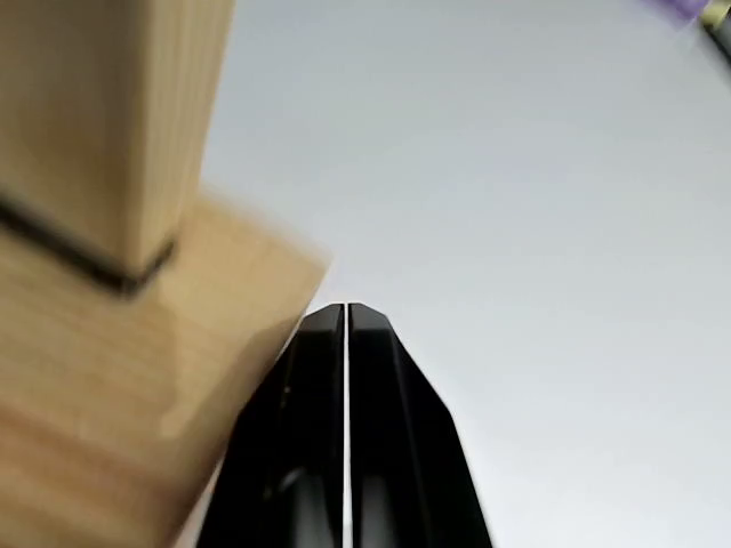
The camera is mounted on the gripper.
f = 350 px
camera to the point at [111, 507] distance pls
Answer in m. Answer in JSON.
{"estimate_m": 0.073}
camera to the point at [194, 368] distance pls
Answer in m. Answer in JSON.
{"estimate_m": 0.089}
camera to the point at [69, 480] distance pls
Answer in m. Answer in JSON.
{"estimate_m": 0.072}
